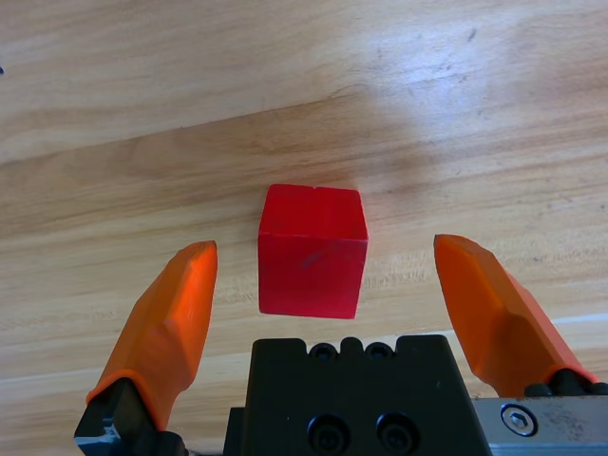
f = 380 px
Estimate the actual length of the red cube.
5.4 cm, roughly.
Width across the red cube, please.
3.8 cm, roughly.
